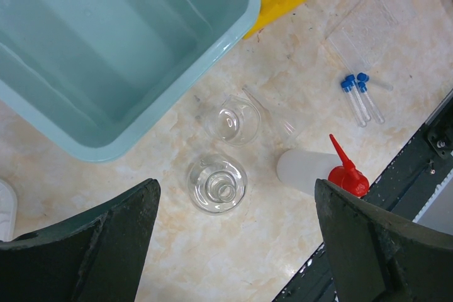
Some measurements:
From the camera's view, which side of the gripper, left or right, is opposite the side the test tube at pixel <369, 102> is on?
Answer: left
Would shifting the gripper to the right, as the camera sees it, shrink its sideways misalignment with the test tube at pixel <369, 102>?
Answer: yes
